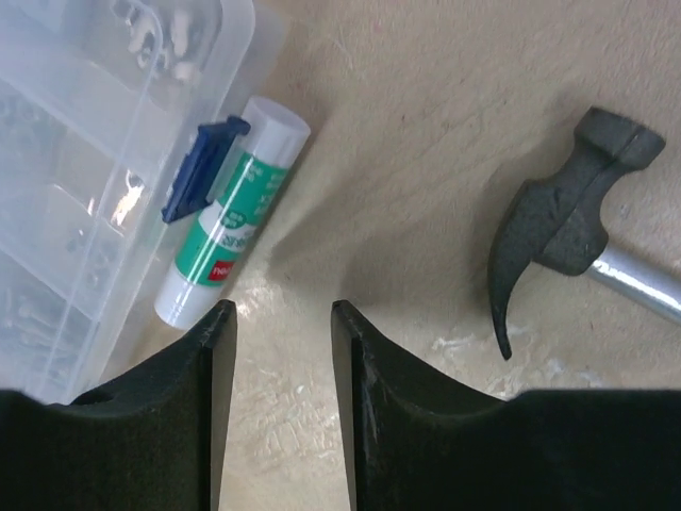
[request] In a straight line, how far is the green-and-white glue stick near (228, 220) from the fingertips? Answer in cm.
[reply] around 4.3 centimeters
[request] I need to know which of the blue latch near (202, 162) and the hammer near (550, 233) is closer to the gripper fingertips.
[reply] the blue latch
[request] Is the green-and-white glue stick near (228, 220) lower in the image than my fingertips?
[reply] no
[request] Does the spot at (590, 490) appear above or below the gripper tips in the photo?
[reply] below
